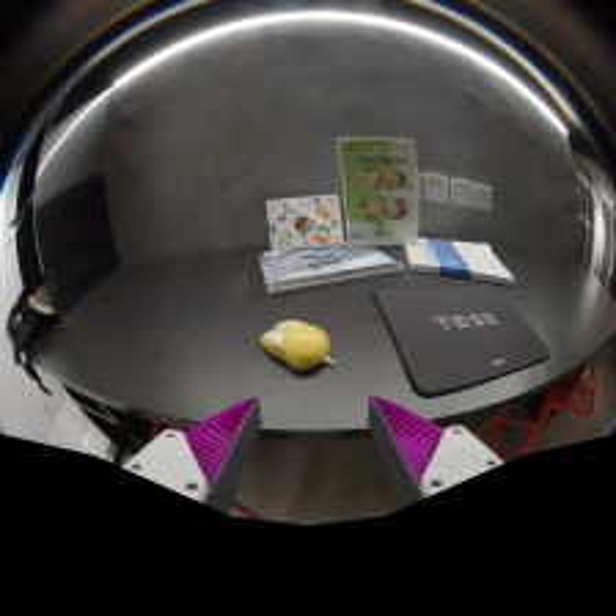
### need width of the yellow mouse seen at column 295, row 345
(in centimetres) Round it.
5 cm.

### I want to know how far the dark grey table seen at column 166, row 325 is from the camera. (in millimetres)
386 mm.

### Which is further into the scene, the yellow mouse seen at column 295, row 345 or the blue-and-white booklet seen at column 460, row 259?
The blue-and-white booklet.

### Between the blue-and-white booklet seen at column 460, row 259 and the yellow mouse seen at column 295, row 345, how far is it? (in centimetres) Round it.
50 cm.

